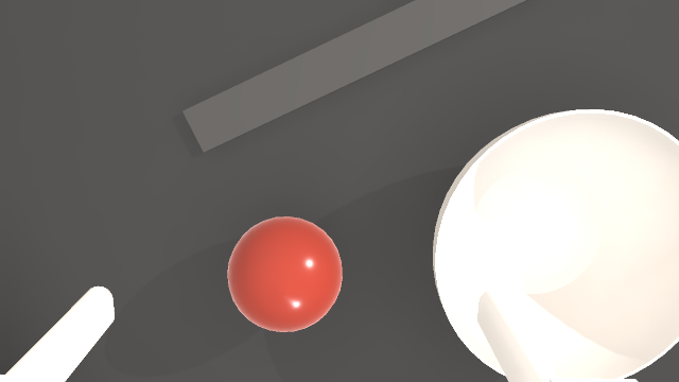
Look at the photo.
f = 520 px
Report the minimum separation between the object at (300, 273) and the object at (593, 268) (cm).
3 centimetres
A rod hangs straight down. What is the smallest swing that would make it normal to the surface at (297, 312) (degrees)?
26°
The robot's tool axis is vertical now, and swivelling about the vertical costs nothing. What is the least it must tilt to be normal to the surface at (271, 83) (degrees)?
0°
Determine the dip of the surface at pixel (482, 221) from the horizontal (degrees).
0°
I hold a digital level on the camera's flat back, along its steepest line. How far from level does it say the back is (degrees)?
10°
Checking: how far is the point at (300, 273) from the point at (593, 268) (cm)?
13 centimetres
